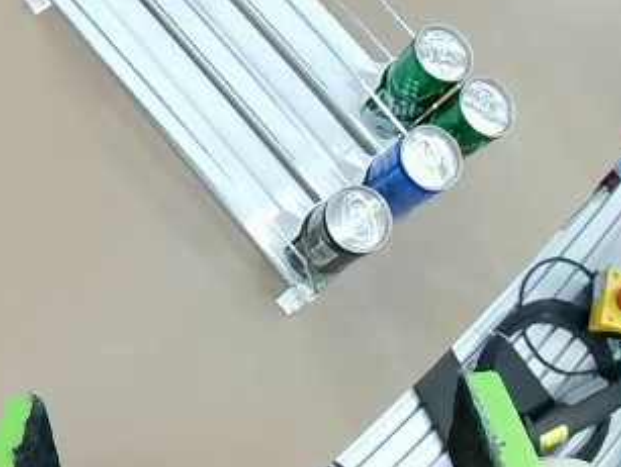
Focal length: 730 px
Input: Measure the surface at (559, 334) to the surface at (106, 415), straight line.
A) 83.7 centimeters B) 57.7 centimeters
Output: B)
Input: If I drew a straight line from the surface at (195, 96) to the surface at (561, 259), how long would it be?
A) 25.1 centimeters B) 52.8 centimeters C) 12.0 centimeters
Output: B)
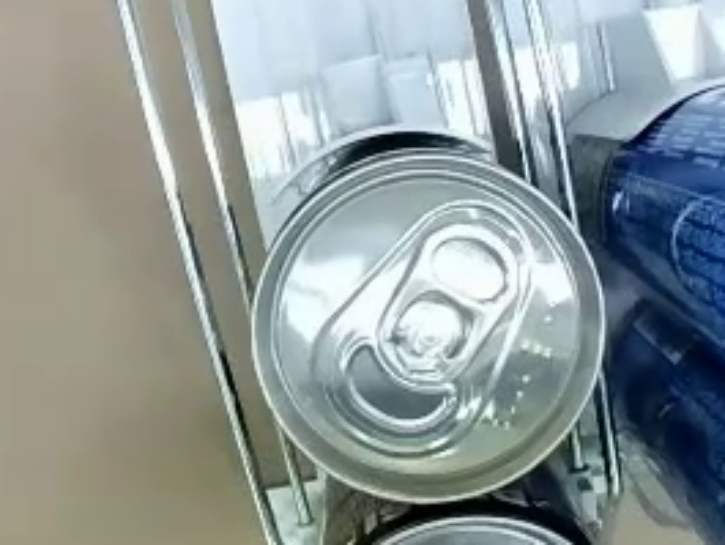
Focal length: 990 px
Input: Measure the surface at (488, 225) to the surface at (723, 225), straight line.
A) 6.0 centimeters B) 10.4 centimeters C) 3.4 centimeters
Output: C)
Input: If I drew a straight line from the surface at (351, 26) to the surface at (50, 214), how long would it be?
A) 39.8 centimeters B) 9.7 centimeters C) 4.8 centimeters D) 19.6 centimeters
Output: B)
